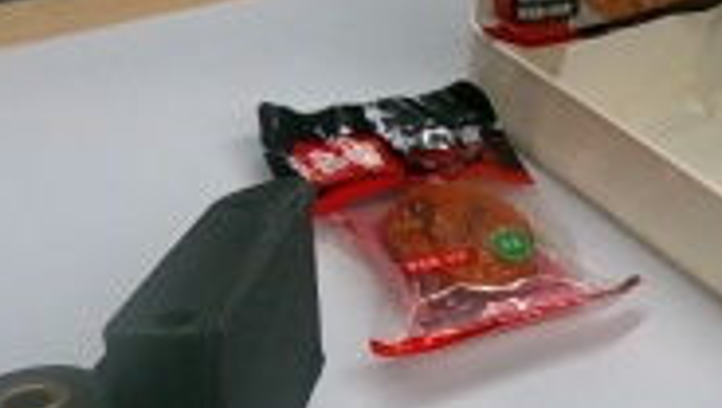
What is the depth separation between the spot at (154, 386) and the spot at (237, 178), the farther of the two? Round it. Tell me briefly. Approximately 0.30 metres.
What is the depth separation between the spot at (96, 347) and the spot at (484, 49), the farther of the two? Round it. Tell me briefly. Approximately 0.10 metres.
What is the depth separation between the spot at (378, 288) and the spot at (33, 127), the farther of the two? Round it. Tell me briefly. Approximately 0.06 metres.
